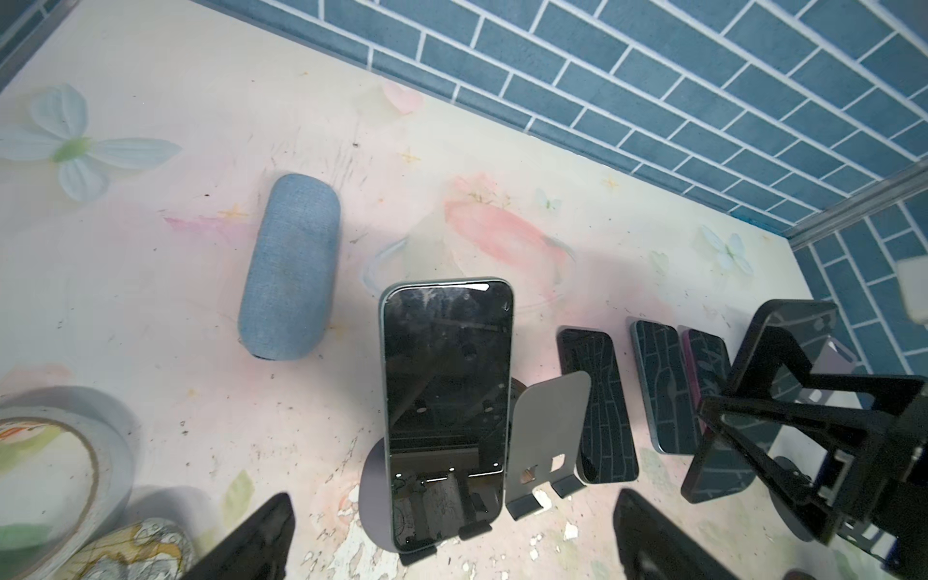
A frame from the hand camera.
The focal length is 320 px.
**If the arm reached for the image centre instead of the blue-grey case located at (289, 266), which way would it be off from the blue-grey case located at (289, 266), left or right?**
right

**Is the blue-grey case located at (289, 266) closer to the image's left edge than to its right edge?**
yes

